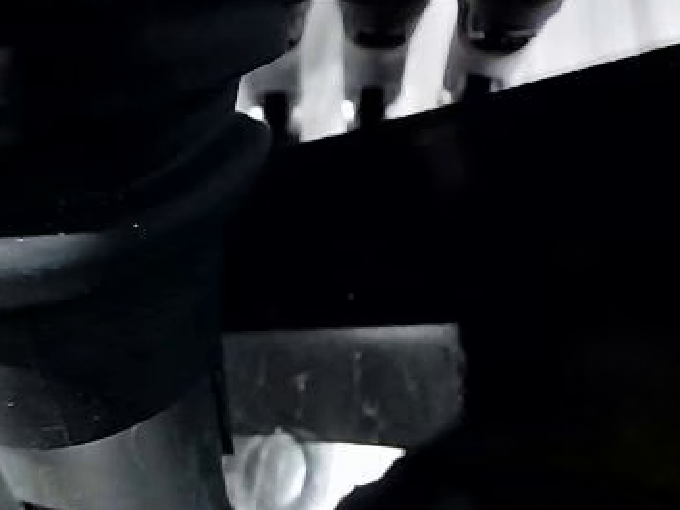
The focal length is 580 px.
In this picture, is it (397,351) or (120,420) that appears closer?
(120,420)

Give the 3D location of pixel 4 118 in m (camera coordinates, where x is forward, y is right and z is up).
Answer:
(0.040, -0.025, 0.010)

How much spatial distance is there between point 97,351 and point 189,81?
2.7 cm

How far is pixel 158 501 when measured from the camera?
6.7cm

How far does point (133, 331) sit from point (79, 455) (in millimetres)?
17

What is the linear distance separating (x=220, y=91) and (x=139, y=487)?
0.04 metres

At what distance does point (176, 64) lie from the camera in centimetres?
4.7

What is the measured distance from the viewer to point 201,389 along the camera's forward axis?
2.57 inches

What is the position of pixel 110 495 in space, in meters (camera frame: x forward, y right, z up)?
(0.064, -0.026, -0.027)

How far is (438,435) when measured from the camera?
8.9cm

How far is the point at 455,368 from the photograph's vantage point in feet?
0.31

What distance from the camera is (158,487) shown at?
6.7cm

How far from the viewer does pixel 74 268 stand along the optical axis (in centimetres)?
4.8

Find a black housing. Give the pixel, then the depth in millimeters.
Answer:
(607,247), 86 millimeters

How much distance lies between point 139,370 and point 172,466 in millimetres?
15

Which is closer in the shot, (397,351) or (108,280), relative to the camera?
(108,280)

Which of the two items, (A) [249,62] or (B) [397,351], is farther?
(B) [397,351]

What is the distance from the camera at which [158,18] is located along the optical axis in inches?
1.75
